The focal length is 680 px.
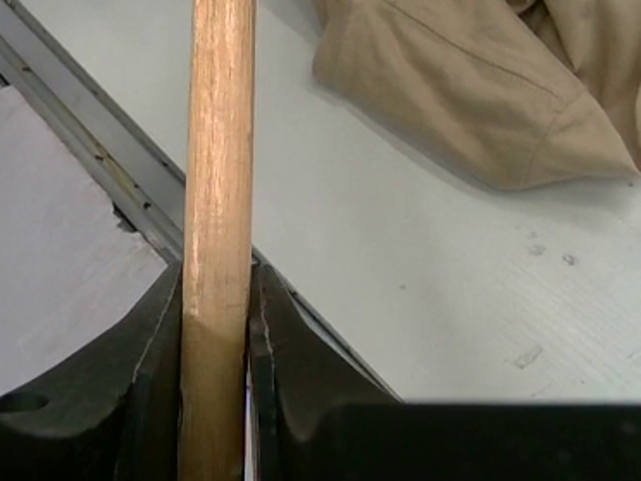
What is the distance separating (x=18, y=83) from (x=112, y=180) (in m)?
0.12

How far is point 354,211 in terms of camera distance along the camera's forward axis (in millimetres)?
374

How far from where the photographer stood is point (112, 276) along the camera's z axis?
0.40 metres

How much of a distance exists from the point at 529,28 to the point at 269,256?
18.1cm

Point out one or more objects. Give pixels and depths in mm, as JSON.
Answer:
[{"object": "wooden bar", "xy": [217, 124], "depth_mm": 111}]

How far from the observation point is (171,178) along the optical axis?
0.41 metres

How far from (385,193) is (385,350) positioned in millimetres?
84

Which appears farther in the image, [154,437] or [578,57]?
[578,57]

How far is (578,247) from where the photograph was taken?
0.34 m

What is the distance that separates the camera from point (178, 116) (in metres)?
0.41

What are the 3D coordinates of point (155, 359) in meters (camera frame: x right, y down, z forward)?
(-0.022, 0.016, 0.090)

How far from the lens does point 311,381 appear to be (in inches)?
3.32

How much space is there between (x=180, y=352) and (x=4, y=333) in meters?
0.35

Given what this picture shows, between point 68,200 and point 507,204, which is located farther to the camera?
point 68,200

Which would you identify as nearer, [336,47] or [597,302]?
[597,302]

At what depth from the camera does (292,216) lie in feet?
1.25

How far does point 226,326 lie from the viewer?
10.9 cm

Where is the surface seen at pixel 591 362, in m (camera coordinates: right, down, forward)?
(0.125, 0.056, 0.330)
